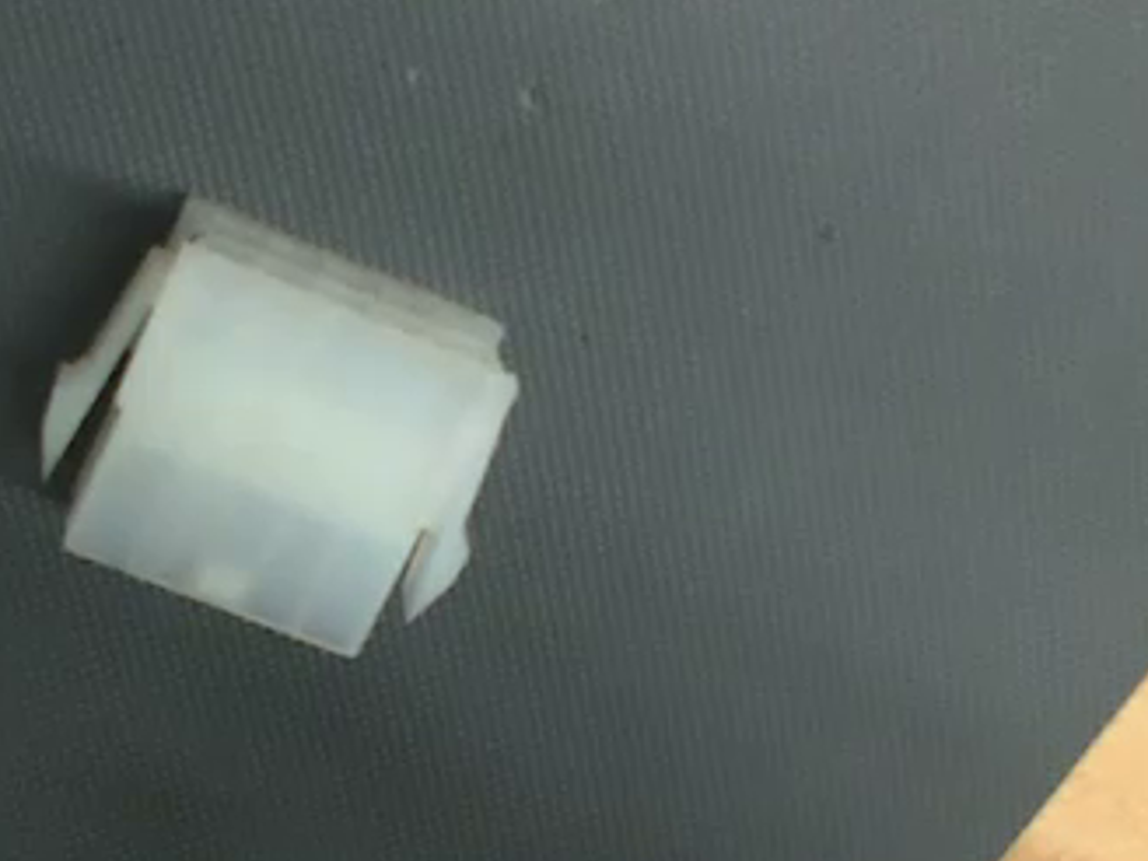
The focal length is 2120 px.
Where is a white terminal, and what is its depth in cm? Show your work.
Pixel: (302, 428)
Opposite edges: (84, 356), (470, 504)
Span in the image = sqrt((470 - 84)^2 + (504 - 356)^2) = 413 px
Actual span: about 2.8 cm
Distance from the camera = focal length * actual span / span in the image = 2120 * 2.8 / 413 = 14.4 cm
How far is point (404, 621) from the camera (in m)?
0.163
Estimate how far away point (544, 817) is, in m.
0.170
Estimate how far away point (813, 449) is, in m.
0.159
